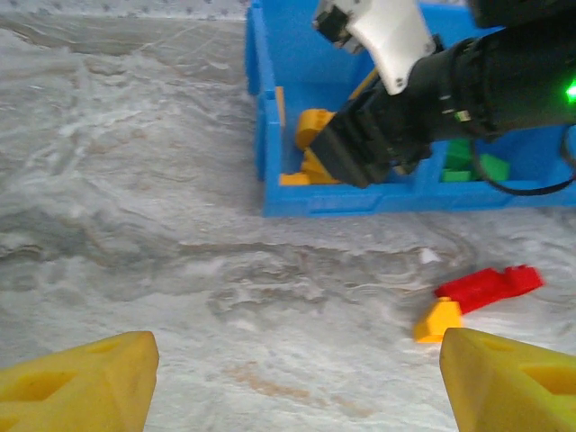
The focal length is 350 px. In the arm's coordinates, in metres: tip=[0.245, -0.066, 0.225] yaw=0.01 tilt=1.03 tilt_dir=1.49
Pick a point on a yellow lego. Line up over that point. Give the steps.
Yellow lego: pixel (445, 315)
Spot straight below the gripper: (255, 411)
Error right in the picture: about 0.158 m
Error up in the picture: about 0.072 m
Picture right, in the arm's axes = (cos(yaw), sin(yaw)) = (cos(0.01), sin(0.01)) = (1.000, 0.010)
Picture up, in the arm's axes = (-sin(yaw), cos(yaw)) = (-0.010, 1.000)
Move = error right * picture right + error up * picture up = 0.158 * (1.000, 0.010) + 0.072 * (-0.010, 1.000) = (0.157, 0.074) m
New position = tip + move = (0.245, -0.066) + (0.157, 0.074) = (0.402, 0.008) m
Length of the move = sqrt(0.157^2 + 0.074^2) = 0.174 m
Lined up before moving (within 0.02 m)? 0.174 >= 0.02, so no
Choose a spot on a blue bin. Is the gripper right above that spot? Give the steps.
Blue bin: pixel (289, 56)
Spot straight below the gripper: (255, 411)
Error right in the picture: about 0.016 m
Error up in the picture: about 0.379 m
Picture right, in the arm's axes = (cos(yaw), sin(yaw)) = (cos(0.01), sin(0.01)) = (1.000, 0.010)
Picture up, in the arm's axes = (-sin(yaw), cos(yaw)) = (-0.010, 1.000)
Move = error right * picture right + error up * picture up = 0.016 * (1.000, 0.010) + 0.379 * (-0.010, 1.000) = (0.012, 0.379) m
New position = tip + move = (0.245, -0.066) + (0.012, 0.379) = (0.257, 0.313) m
Length of the move = sqrt(0.012^2 + 0.379^2) = 0.379 m
Lined up (within 0.02 m)? 0.379 >= 0.02, so no
